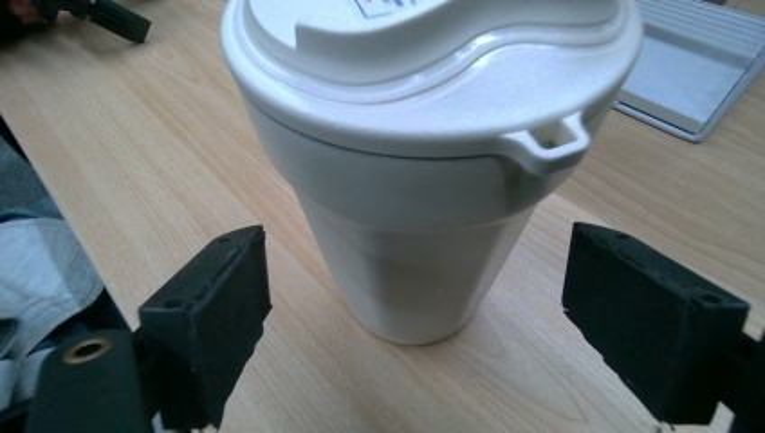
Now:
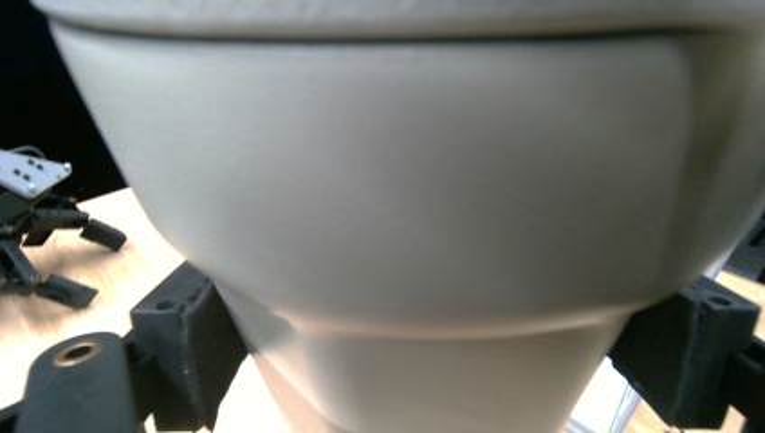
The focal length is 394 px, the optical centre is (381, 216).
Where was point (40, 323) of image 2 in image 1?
[104, 56]
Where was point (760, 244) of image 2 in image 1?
out of view
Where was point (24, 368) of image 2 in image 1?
[108, 90]
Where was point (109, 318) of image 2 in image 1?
[174, 51]
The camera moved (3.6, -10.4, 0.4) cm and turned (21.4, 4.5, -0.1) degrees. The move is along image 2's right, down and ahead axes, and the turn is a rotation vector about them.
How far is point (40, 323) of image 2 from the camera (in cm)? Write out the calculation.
Same point in image 1: (104, 56)
Lens distortion: small
With the camera's turn undone = (104, 56) rotated by (-21.4, -4.5, 0.1) degrees = (79, 206)
Disparity in y = 206 - 323 = -117 px
Pixels from centre = 206 - 216 = -10 px
Depth = (focal length * move down - pixels from centre * move ahead) / disparity = (394 * (-10.4) - (-10) * 0.4) / (-117) = (-4097.6 - (-4)) / (-117) = -4093.6 / (-117) = 35.0 cm
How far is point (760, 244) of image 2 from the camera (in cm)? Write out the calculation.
Same point in image 1: out of view, so can't triangulate
Depth: about 159.3 cm
